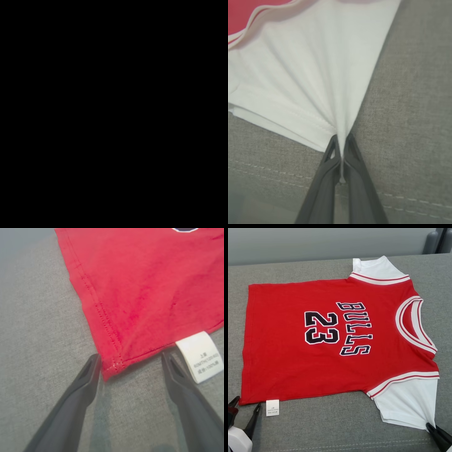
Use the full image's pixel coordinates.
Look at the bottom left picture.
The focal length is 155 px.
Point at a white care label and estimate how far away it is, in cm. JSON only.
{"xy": [201, 357], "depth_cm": 10.4}
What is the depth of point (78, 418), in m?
0.070
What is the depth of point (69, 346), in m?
0.131
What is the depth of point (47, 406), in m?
0.112
